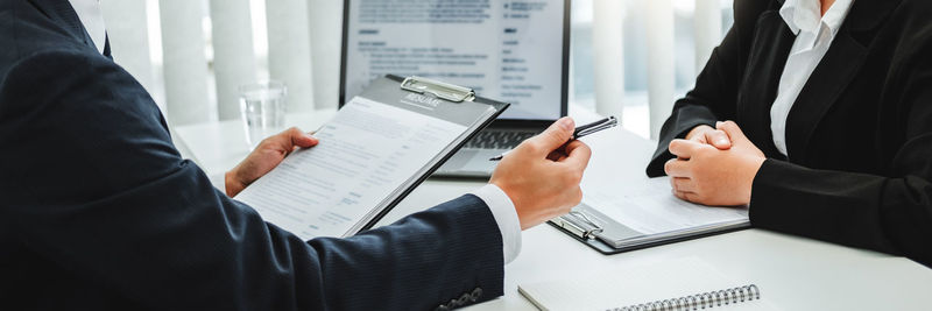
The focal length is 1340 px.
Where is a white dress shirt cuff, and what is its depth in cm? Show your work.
Pixel: (503, 218)
Opposite edges: (489, 184), (516, 256)
Span in pixels = sqrt((516 - 489)^2 + (256 - 184)^2) = 77 px
True span: about 7.5 cm
Distance = focal length * true span / span in pixels = 1340 * 7.5 / 77 = 130.5 cm
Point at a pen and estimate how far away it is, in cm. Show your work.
Pixel: (580, 132)
Opposite edges: (488, 160), (618, 120)
Span in pixels = sqrt((618 - 488)^2 + (160 - 120)^2) = 136 px
True span: about 13.9 cm
Distance = focal length * true span / span in pixels = 1340 * 13.9 / 136 = 137.0 cm
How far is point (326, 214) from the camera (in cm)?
138.7
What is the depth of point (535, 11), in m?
1.881
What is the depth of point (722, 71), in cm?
183.8
